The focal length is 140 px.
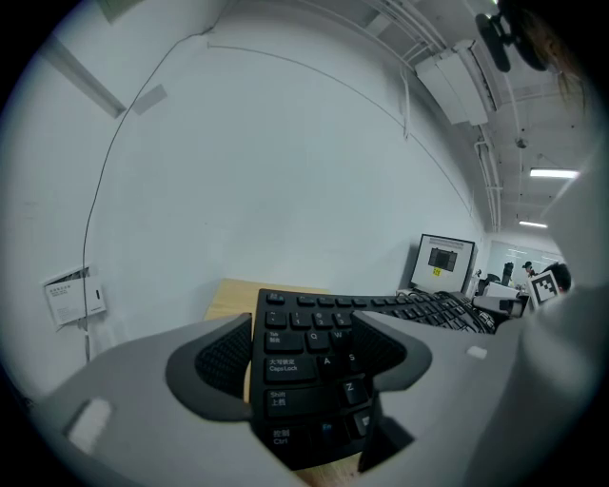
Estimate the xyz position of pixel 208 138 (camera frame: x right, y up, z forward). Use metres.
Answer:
(-0.223, 0.244, 0.255)

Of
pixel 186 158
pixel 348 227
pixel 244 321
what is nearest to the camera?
pixel 244 321

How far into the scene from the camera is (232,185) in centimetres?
31.7

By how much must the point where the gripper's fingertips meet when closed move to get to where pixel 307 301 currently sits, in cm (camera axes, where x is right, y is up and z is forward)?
(-0.5, 0.7, -0.2)

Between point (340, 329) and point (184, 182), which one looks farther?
point (184, 182)

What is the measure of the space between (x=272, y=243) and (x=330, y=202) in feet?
0.618

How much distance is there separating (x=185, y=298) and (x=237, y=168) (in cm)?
36.5

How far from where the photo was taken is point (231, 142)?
27.2 centimetres

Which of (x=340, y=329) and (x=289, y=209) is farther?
(x=289, y=209)

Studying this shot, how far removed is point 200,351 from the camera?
3.9 cm

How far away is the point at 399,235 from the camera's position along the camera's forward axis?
0.455 m

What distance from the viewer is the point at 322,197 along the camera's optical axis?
0.367 metres

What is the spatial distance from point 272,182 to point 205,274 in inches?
11.36

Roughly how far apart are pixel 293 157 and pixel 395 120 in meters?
0.333

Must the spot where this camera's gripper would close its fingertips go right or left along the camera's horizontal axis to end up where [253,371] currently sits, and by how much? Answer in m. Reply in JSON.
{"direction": "left", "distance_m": 0.035}

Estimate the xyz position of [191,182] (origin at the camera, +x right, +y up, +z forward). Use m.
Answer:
(-0.282, 0.152, 0.290)

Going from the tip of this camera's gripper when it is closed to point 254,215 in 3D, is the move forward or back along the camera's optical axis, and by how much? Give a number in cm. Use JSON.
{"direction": "forward", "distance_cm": 24.6}

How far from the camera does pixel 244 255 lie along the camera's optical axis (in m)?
0.345

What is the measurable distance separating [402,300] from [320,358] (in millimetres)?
106

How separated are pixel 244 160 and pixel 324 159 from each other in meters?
0.193

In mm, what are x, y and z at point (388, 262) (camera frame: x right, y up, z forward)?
(303, -74, 470)

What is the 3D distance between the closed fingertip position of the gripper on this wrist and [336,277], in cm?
32.8

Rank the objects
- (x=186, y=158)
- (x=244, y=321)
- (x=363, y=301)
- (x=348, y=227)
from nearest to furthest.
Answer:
(x=244, y=321), (x=363, y=301), (x=186, y=158), (x=348, y=227)

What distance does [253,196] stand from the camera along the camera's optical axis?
1.110ft

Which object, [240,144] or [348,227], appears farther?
[348,227]

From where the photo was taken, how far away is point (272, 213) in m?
0.364

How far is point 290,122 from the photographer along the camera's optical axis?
0.274 m
